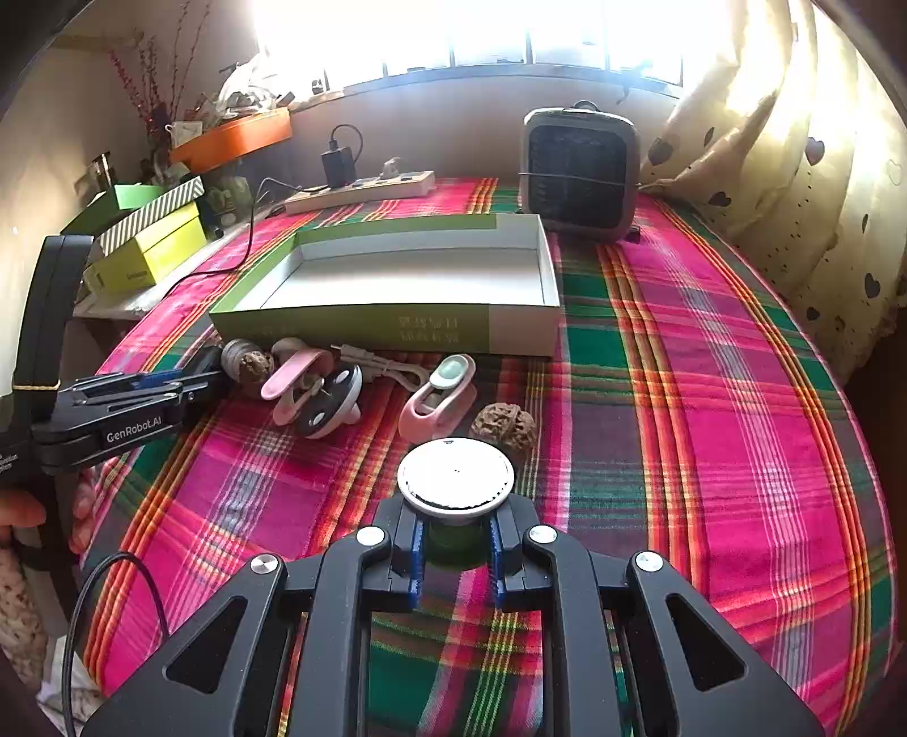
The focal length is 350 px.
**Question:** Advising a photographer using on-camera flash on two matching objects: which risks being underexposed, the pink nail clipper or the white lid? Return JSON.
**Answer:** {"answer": "the pink nail clipper"}

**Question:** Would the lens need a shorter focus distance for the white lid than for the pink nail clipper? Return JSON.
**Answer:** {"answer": "yes"}

